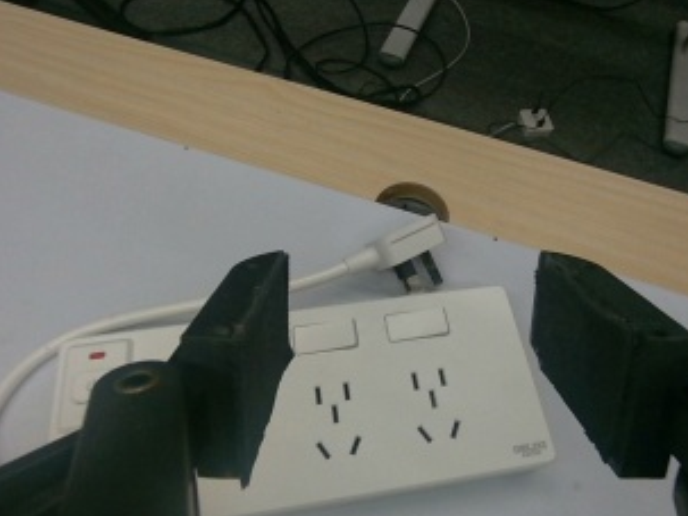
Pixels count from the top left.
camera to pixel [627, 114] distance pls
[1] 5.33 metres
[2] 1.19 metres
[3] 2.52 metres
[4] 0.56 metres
2
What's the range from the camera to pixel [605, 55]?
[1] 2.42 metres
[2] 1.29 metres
2
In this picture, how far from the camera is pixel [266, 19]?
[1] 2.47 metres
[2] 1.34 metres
2
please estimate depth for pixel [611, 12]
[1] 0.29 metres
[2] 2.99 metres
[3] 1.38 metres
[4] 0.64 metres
3
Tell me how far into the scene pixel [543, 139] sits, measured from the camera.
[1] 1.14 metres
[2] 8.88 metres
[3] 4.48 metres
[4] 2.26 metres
1
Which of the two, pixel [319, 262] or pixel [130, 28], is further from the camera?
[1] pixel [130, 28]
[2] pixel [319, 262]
1
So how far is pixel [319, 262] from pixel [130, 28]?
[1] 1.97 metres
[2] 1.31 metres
2
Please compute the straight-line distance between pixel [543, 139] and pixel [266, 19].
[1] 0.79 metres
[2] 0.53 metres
1
